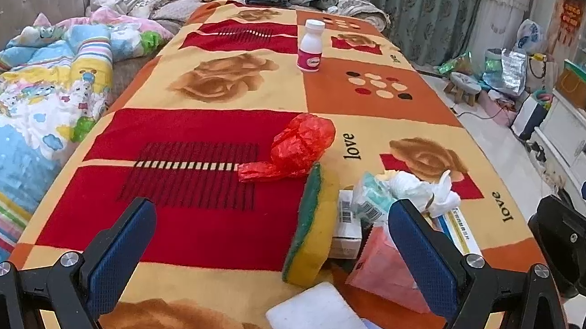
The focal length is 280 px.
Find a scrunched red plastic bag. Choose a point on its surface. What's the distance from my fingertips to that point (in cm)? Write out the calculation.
Where the fingertips would meet: pixel (272, 199), depth ≈ 13.1 cm
Scrunched red plastic bag: pixel (299, 145), depth ≈ 31.1 cm
Forward = object depth - fingertip depth = 31.1 - 13.1 = 18.0 cm
Right of the fingertips ≈ 3.0 cm
Down from the fingertips ≈ -1.4 cm
Distance = √(forward² + right² + down²) = √(18.0² + 3.0² + (-1.4)²) = 18.3 cm
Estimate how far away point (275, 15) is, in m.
0.967
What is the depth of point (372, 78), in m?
0.596
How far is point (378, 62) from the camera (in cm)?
69.1
